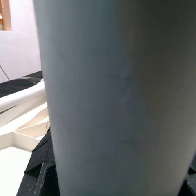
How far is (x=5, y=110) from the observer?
41.3cm

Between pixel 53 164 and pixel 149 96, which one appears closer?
pixel 149 96

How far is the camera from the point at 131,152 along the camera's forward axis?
5.1cm

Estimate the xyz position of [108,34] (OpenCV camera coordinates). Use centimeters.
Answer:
(0.3, -1.5, 3.9)

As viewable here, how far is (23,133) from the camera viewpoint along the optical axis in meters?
0.37

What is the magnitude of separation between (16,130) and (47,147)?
0.33m

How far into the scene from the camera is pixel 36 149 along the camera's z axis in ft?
0.24

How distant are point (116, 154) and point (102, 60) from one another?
29 mm

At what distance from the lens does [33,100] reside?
503 millimetres

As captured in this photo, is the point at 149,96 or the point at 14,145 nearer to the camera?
the point at 149,96

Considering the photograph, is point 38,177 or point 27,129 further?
point 27,129

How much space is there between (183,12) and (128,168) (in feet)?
0.15

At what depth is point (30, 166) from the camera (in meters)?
0.07

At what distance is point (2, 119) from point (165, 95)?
445mm

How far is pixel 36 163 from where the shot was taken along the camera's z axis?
66mm

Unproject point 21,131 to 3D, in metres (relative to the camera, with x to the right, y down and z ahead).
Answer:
(-0.175, 0.077, 0.368)

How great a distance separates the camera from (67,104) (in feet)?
0.16
